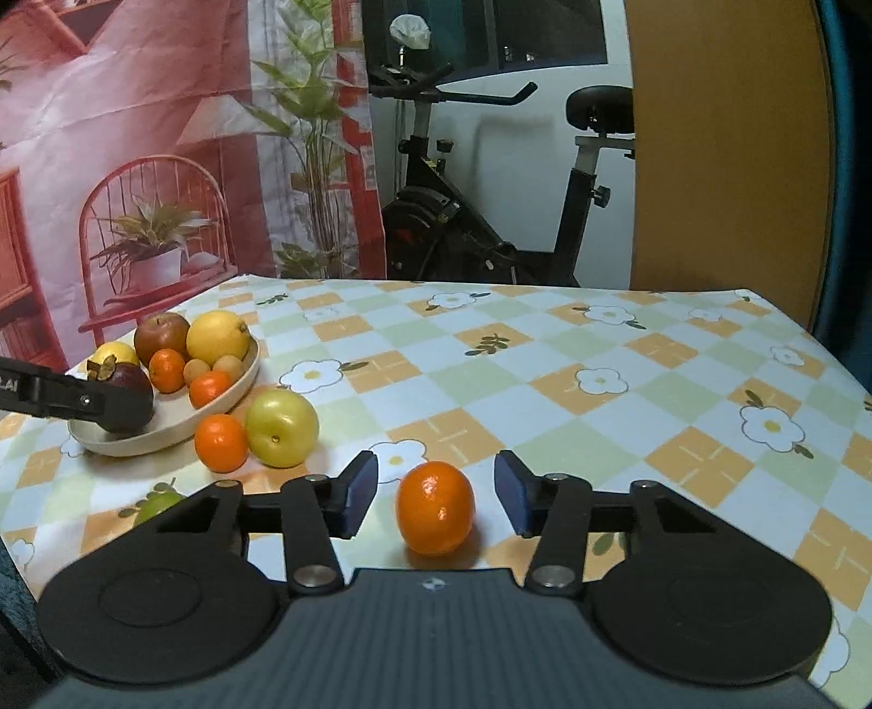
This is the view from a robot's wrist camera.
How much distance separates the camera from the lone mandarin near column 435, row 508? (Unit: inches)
6.3 in
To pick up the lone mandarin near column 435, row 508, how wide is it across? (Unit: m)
0.034 m
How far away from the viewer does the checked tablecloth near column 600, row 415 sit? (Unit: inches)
9.9 in
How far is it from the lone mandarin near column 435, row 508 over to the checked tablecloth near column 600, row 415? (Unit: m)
0.145 m
